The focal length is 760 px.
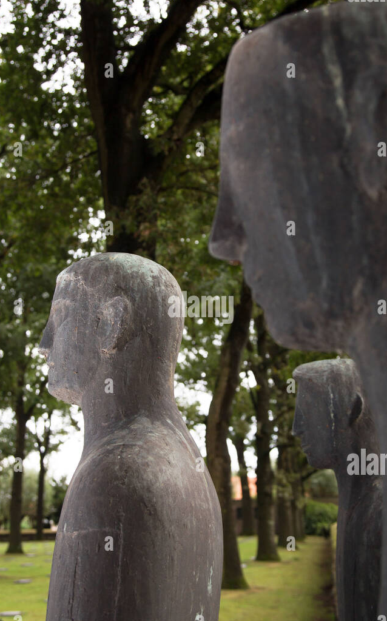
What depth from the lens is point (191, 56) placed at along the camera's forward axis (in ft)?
39.4

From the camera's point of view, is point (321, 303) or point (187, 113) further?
point (187, 113)

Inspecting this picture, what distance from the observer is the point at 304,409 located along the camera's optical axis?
3.24 meters

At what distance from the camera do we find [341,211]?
4.78ft

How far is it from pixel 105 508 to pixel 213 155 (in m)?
10.9

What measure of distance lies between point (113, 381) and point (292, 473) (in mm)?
20265

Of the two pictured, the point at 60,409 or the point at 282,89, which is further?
the point at 60,409

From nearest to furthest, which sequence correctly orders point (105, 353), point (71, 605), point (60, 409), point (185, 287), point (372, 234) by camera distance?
point (372, 234) → point (71, 605) → point (105, 353) → point (185, 287) → point (60, 409)

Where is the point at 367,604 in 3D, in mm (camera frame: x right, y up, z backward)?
(630, -1066, -2716)

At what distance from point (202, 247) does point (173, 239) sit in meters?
6.14

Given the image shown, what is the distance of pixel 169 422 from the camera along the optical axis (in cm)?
296

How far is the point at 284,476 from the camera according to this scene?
21.7m

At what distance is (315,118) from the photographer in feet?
4.85

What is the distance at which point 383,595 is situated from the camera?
1.37 metres

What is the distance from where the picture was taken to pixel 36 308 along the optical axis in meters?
18.6

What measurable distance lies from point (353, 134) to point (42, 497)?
108 ft

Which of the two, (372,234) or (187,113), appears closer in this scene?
(372,234)

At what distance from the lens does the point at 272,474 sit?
20.6 meters

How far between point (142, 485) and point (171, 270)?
745cm

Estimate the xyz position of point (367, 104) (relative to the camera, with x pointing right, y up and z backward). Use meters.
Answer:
(0.33, 0.39, -1.44)

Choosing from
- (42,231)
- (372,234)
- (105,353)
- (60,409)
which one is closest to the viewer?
(372,234)

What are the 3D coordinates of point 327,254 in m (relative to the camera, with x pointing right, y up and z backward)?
(0.26, 0.11, -1.47)

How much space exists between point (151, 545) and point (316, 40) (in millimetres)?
1726
